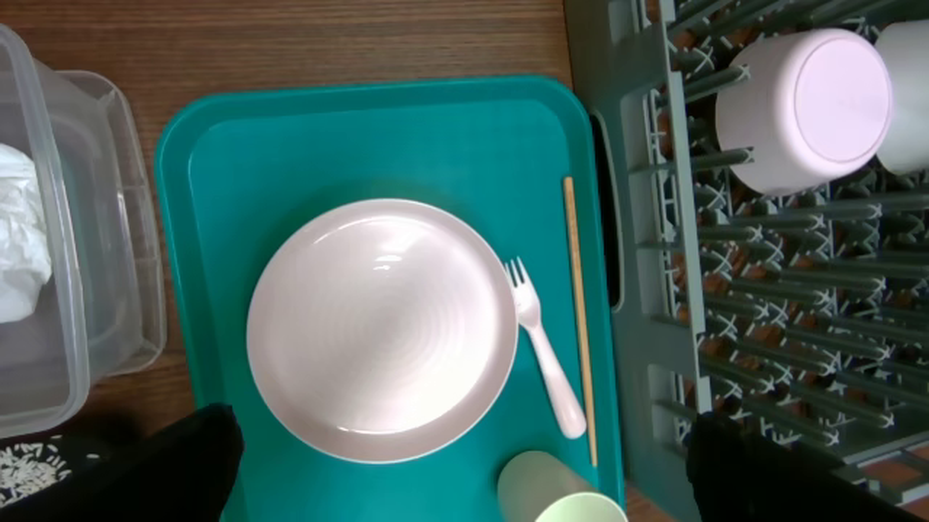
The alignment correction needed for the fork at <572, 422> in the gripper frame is 8.6 cm right and 21.0 cm down.
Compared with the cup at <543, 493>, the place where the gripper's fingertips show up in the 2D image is higher.
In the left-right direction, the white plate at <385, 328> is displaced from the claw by 5.8 cm left.
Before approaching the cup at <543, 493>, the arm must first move 5.2 cm right and 20.1 cm down.
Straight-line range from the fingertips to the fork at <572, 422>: 31.2 cm.
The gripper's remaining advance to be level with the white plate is 21.7 cm.
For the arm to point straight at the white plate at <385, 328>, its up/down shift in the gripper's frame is 12.2 cm down.
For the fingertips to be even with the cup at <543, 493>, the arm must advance 14.0 cm.
